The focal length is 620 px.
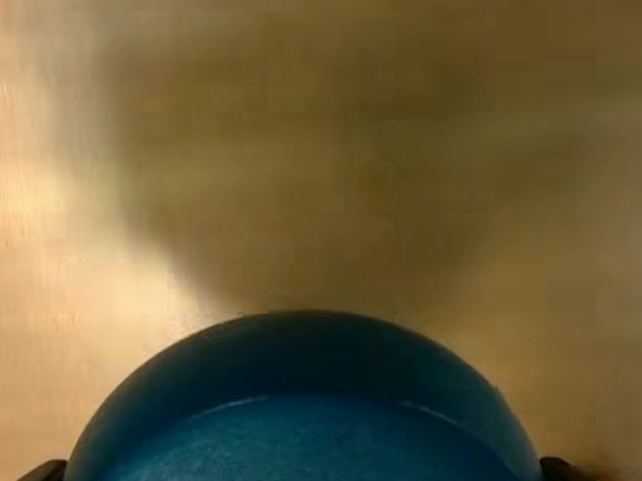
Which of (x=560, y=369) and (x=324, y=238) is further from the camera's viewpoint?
(x=560, y=369)

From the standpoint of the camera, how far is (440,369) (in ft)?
0.255

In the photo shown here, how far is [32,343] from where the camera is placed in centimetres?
13.0

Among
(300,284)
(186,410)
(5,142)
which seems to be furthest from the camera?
(300,284)

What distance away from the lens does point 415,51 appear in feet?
0.372

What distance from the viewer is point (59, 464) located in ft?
0.258

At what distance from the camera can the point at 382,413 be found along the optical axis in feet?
0.223

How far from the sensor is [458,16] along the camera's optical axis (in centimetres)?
11.2

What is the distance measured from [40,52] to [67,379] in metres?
0.071

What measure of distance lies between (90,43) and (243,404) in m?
0.071

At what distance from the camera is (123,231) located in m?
0.121

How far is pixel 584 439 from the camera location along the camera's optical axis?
0.534ft

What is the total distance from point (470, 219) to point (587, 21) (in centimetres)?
4.2

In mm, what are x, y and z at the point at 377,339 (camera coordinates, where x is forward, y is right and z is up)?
(78, 7, -13)

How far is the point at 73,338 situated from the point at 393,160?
7.8 centimetres

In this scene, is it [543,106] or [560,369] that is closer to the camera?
[543,106]

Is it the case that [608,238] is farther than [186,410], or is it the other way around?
[608,238]

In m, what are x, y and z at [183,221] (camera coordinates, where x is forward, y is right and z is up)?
(0.122, -0.027, 0.004)

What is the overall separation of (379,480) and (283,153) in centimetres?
6.7

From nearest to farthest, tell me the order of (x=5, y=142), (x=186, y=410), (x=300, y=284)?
(x=186, y=410)
(x=5, y=142)
(x=300, y=284)

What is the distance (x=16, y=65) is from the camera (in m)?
0.106

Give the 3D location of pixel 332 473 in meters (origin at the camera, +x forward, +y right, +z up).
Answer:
(0.069, 0.001, -0.027)
